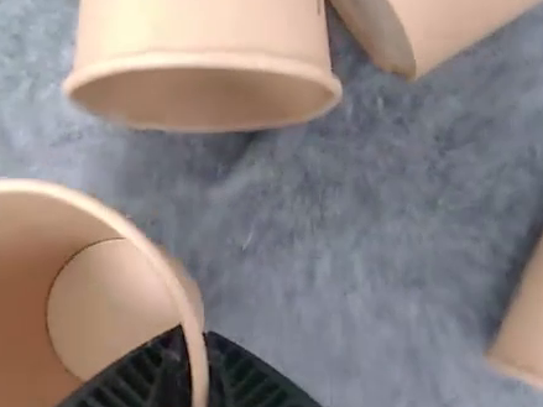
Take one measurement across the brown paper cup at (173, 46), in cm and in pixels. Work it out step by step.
Actual size ~ 6.3 cm
Endpoints: (77, 46), (328, 46)
Size in pixels = 328 - 77 = 251 px
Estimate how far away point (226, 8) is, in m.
0.127
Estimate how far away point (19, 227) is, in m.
0.149
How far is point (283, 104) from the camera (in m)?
0.183
